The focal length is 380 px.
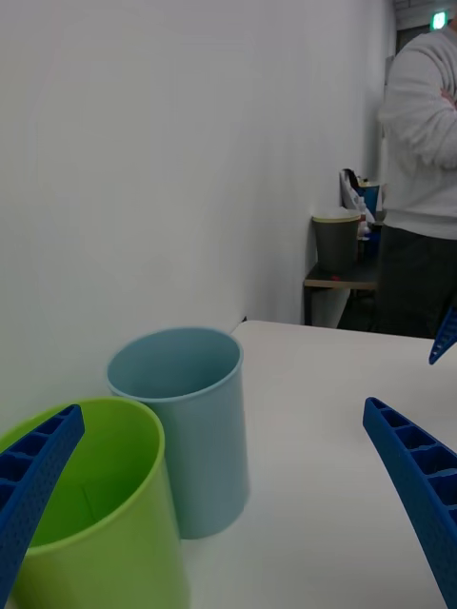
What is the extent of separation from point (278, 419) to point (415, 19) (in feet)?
19.274

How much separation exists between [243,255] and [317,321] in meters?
1.087

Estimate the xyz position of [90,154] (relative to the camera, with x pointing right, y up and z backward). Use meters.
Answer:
(-0.183, 0.204, -0.499)

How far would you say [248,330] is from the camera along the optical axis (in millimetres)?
974

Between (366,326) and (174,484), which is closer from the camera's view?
(174,484)

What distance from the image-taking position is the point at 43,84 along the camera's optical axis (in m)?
0.426

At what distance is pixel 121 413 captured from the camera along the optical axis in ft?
1.257

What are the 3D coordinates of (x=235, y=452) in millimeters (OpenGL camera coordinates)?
(10, -177, -453)

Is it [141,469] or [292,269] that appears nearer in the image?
[141,469]

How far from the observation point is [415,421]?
0.619 meters

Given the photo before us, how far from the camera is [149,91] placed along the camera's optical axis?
1.942 ft

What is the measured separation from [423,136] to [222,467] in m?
0.927

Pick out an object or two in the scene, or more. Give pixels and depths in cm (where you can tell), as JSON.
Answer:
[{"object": "green bin", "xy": [105, 515]}, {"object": "blue bin", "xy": [187, 418], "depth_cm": 38.8}]

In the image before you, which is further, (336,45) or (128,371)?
(336,45)

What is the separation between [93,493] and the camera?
404mm

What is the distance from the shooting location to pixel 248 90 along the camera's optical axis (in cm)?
92.9

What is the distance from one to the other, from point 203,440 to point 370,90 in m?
3.476

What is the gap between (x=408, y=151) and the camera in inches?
38.81
